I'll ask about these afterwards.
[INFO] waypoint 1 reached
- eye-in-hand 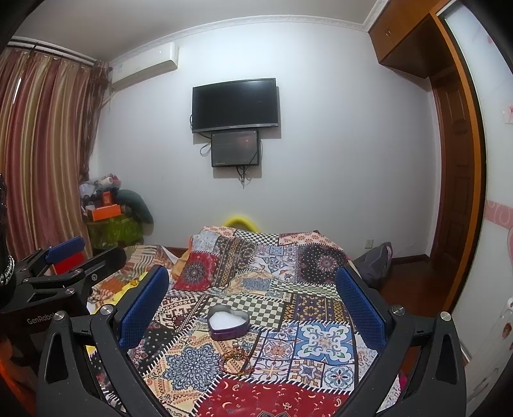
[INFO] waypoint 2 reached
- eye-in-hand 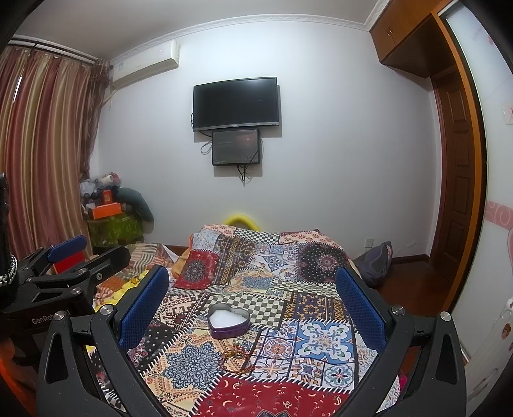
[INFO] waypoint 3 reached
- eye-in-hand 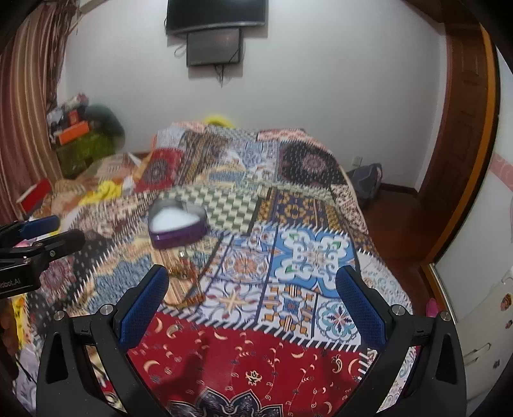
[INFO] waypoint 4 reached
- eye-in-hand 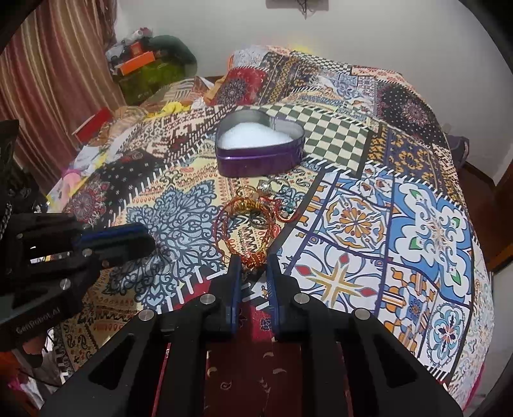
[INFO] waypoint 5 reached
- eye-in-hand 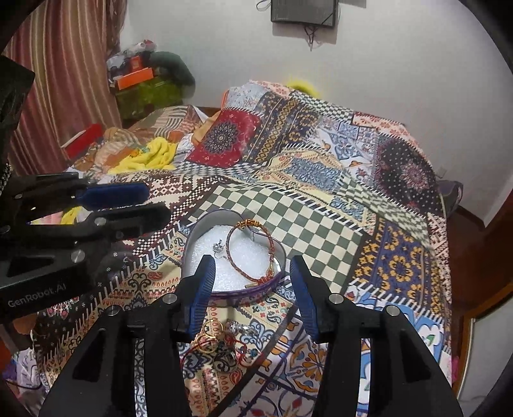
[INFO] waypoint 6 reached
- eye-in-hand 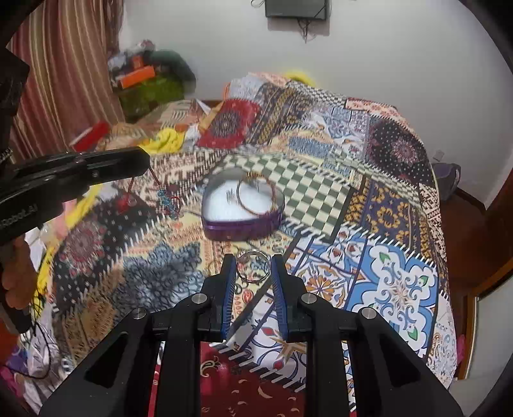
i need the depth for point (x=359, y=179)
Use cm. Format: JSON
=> {"answer_cm": 28.8}
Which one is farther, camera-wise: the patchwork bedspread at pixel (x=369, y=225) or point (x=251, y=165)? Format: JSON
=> {"answer": "point (x=251, y=165)"}
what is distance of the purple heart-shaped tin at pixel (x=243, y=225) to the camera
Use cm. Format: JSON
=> {"answer_cm": 21.3}
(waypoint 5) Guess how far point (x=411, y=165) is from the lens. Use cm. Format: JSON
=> {"answer_cm": 42.4}
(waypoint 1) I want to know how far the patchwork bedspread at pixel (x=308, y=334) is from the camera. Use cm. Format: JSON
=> {"answer_cm": 37.2}
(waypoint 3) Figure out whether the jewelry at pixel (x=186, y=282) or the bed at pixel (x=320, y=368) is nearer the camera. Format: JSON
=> {"answer": "bed"}
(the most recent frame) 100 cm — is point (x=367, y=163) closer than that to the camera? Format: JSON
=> {"answer": true}
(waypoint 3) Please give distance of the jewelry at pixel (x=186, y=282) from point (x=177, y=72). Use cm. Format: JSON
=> {"answer_cm": 158.5}
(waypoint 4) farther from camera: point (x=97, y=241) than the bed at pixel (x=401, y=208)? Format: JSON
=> {"answer": false}
